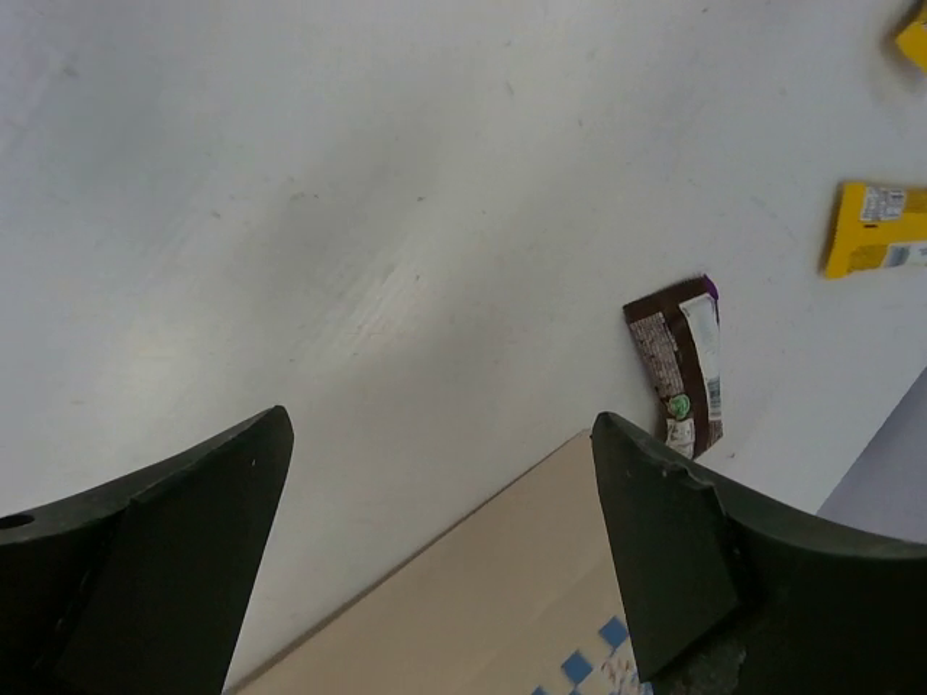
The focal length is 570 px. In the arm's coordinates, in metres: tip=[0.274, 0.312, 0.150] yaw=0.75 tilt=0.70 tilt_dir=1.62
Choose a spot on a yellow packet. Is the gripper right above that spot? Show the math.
Yellow packet: pixel (879, 232)
Going straight down, the gripper lands at: (311, 297)
Offset right in the image ~ 0.398 m
Offset up in the image ~ 0.009 m
Image right, in the arm's axes = (cos(yaw), sin(yaw)) = (cos(0.75), sin(0.75)) = (0.732, 0.682)
Image up, in the arm's axes = (-sin(yaw), cos(yaw)) = (-0.682, 0.732)
Move = offset right * image right + offset up * image up = 0.398 * (0.732, 0.682) + 0.009 * (-0.682, 0.732) = (0.285, 0.278) m
New position = tip + move = (0.274, 0.312) + (0.285, 0.278) = (0.559, 0.590) m
Distance to move = sqrt(0.285**2 + 0.278**2) = 0.398 m
Lined up (within 0.02 m)? 0.398 >= 0.02, so no
